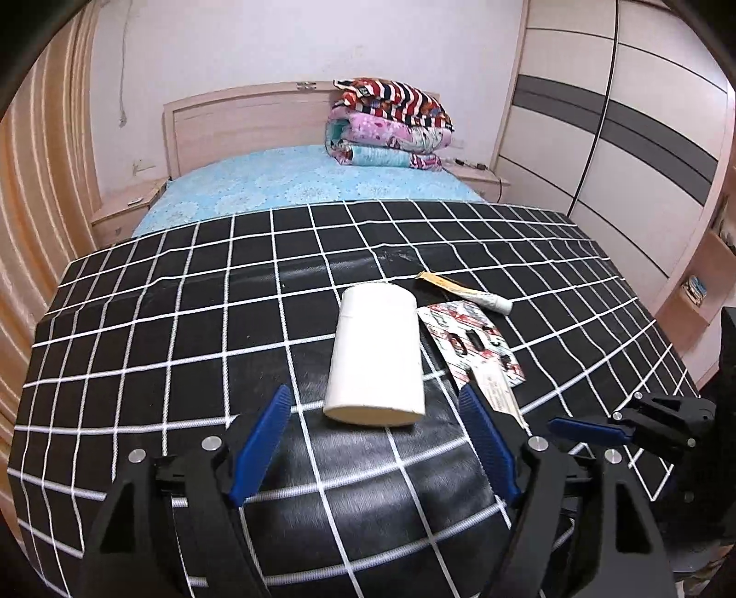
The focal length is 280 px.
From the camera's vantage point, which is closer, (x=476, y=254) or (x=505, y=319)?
(x=505, y=319)

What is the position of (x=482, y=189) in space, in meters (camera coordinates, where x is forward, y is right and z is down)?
(1.735, 0.749, -0.879)

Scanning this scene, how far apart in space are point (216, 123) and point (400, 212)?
163.6 cm

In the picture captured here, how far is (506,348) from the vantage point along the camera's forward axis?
0.667ft

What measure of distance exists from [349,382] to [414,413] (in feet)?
0.130

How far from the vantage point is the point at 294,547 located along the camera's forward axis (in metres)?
0.105

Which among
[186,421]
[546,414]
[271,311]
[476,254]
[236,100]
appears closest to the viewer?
[186,421]

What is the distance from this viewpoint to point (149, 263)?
0.773ft

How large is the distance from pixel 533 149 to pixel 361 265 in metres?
2.148

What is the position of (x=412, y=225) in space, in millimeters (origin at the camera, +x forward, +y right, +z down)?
(328, 46, -108)

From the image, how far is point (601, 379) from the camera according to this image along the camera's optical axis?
0.199m

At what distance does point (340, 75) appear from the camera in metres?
1.250

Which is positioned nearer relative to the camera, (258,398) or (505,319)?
(258,398)

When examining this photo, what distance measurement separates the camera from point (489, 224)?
0.362 metres

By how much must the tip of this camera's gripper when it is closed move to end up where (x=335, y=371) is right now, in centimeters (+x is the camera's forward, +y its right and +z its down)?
(2.8, -2.2, -0.3)

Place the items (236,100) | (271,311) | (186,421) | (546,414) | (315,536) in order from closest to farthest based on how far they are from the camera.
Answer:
(315,536) < (186,421) < (546,414) < (271,311) < (236,100)

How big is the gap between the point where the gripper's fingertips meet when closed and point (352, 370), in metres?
0.027

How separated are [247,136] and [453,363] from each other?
1803mm

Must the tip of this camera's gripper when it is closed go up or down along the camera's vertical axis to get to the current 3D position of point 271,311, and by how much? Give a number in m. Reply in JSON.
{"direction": "up", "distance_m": 0.038}

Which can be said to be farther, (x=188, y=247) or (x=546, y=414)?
(x=188, y=247)

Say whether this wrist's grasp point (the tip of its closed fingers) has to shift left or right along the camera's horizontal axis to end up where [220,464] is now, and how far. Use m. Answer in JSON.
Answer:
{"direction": "left", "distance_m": 0.043}

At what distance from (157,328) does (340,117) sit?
5.058 feet

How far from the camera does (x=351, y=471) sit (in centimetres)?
14.1

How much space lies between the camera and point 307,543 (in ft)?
0.354

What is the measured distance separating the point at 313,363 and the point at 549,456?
15.5 centimetres

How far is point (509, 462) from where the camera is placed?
0.216 ft

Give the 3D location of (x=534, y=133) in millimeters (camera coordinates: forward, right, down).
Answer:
(1526, 1185, -1351)
